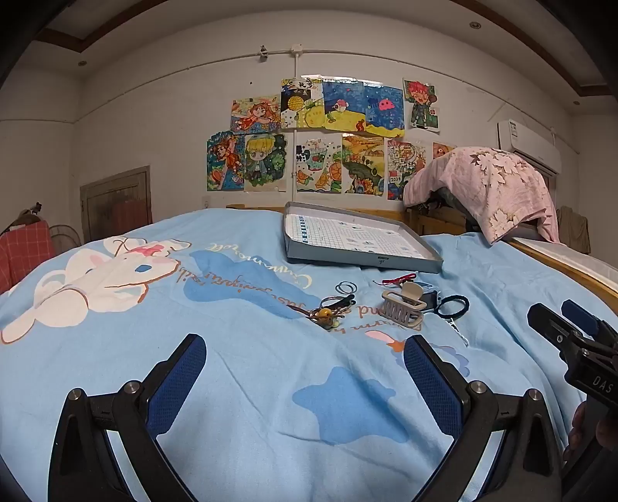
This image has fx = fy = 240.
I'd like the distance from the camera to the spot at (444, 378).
Roughly 7.0 centimeters
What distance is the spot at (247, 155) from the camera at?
Roughly 127.2 centimeters
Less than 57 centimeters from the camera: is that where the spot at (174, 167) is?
No
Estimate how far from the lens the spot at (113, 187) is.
Roughly 132.6 centimeters
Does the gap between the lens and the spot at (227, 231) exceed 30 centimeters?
Yes
